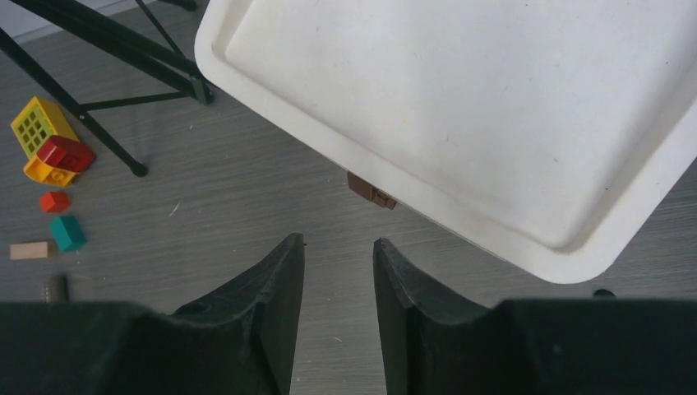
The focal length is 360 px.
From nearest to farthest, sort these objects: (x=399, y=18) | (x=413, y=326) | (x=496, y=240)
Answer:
1. (x=413, y=326)
2. (x=496, y=240)
3. (x=399, y=18)

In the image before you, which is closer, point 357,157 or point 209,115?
point 357,157

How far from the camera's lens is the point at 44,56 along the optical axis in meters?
0.590

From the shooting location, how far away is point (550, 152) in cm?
18.6

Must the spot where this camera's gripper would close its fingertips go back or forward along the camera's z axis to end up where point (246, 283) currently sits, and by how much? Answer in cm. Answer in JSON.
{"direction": "back", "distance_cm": 5.7}

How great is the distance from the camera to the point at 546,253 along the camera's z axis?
176 millimetres

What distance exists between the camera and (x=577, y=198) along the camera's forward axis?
18.2 cm

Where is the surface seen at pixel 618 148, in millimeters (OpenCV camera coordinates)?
(140, -27, 179)

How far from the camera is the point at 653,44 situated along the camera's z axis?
17.8cm

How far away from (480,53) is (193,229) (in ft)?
1.450

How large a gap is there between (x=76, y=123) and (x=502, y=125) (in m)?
0.644

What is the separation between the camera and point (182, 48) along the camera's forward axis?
52.9 cm

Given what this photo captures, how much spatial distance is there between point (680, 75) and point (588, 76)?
38mm

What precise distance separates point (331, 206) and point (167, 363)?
0.422m

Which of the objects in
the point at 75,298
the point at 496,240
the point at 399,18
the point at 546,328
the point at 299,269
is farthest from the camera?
the point at 75,298

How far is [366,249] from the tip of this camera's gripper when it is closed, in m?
0.304

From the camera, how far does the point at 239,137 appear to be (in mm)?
499

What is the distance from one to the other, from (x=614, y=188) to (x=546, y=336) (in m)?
0.185

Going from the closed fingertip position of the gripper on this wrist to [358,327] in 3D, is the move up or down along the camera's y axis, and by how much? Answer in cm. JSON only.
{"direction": "down", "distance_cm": 14.0}

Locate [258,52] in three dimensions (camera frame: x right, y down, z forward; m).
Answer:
(-0.055, -0.097, 0.229)

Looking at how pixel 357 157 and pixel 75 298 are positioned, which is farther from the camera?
pixel 75 298

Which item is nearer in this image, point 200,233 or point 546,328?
point 546,328

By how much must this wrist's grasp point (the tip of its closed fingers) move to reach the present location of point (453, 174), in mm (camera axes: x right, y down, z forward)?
(63, -33, 46)

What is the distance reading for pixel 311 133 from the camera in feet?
0.685

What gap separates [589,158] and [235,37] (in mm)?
222

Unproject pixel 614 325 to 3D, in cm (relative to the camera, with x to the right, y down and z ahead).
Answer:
(2.5, 1.1, 3.2)

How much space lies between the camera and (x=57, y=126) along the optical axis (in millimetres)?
536
